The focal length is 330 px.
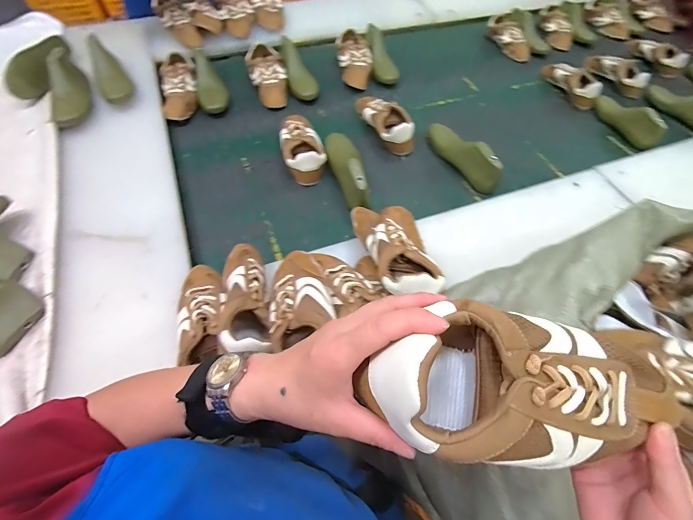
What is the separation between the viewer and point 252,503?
0.205 metres

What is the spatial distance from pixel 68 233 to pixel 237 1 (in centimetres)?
93.7

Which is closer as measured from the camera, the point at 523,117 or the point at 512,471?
the point at 512,471

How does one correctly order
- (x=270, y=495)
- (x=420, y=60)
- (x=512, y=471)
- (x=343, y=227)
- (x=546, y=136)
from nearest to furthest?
(x=270, y=495) → (x=512, y=471) → (x=343, y=227) → (x=546, y=136) → (x=420, y=60)

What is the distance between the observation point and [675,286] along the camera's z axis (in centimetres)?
60.0

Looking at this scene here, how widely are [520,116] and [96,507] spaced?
3.971ft

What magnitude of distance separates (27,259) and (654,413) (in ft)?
2.959

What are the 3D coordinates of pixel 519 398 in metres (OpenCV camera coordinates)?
(0.105, 0.084, 0.198)

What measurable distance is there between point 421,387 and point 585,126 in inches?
46.86

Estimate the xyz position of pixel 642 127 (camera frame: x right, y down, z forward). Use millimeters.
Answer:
(867, -387, 954)

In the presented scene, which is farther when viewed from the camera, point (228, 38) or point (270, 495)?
point (228, 38)

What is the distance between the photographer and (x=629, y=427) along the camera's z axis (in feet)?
0.746

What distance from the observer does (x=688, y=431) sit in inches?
15.66

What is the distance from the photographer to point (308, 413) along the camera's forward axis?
209 mm

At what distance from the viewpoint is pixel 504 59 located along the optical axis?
3.962 ft

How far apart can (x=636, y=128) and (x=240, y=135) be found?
1.162m

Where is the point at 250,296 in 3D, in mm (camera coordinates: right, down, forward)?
(-149, 56, 507)

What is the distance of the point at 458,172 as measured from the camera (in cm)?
88.4

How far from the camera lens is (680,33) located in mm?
1353

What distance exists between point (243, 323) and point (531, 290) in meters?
0.429

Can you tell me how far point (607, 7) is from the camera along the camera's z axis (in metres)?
1.345

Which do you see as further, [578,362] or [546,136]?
[546,136]

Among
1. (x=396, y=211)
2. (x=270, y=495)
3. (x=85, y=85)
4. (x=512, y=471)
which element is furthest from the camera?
(x=85, y=85)
